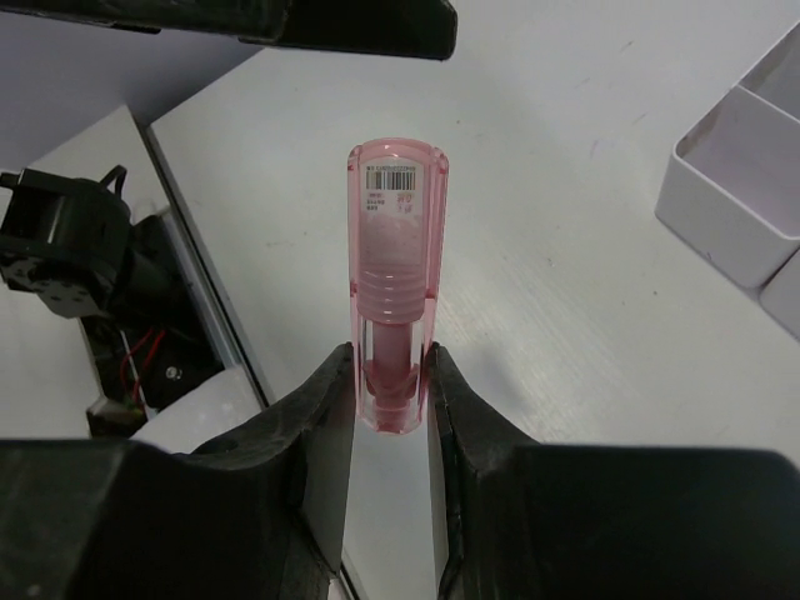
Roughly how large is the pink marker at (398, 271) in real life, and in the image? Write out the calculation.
Actual size ≈ 8.3 cm
Edge pixels: (398, 139), (398, 433)
Size in pixels = 433 - 139 = 294 px
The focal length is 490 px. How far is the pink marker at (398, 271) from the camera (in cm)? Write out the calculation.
Distance = focal length · actual size / size in pixels = 490 · 8.3 / 294 = 13.8 cm
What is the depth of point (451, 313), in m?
0.379
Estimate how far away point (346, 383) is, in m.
0.119
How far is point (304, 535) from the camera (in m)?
0.077
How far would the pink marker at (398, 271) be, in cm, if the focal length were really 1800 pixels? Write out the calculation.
Distance = focal length · actual size / size in pixels = 1800 · 8.3 / 294 = 50.8 cm
